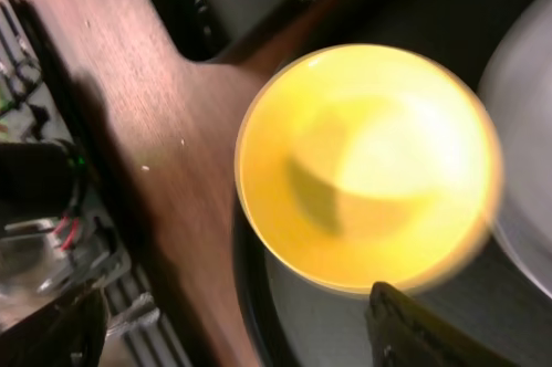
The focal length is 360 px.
If you stood in front of the camera looking at it, would the yellow bowl seen at [371, 168] be on your right?

No.

From the camera's own point of view, is the plate seen at [548, 135] toward its left or right?

Right.

For someone facing the lens head-on, which arm, left or right, would have to reach across their body to touch the yellow bowl seen at [371, 168]?

Right.

